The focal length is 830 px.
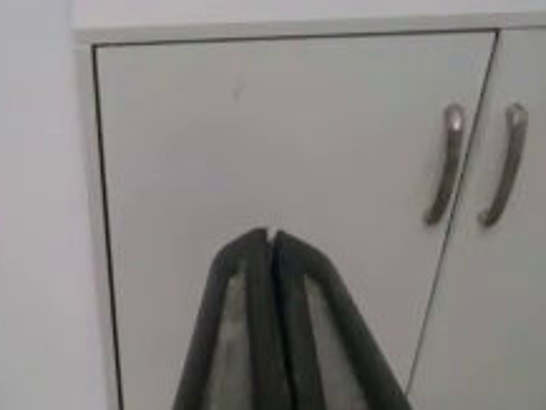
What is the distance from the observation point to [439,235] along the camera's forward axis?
25.16 inches

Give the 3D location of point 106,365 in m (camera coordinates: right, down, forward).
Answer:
(-0.129, 0.124, 0.620)

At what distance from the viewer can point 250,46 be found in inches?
20.01

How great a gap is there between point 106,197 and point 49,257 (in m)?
0.428

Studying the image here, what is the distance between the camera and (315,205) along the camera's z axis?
0.592 meters

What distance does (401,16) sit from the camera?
0.524 meters

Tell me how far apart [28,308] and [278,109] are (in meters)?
0.551

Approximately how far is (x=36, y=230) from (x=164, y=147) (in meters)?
0.426

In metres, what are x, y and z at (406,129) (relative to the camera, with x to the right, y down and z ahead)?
(0.088, -0.050, 0.575)

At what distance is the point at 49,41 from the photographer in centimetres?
79.4

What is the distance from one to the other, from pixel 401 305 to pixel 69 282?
44.7 cm

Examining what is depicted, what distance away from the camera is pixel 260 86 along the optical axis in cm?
52.6

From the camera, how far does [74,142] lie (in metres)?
0.841

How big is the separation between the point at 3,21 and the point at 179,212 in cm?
33.4

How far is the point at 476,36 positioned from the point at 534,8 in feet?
0.131

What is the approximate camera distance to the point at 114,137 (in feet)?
1.696

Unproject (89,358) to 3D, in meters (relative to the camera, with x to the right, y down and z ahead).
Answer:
(-0.236, 0.196, 1.030)

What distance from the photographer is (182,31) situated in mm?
490
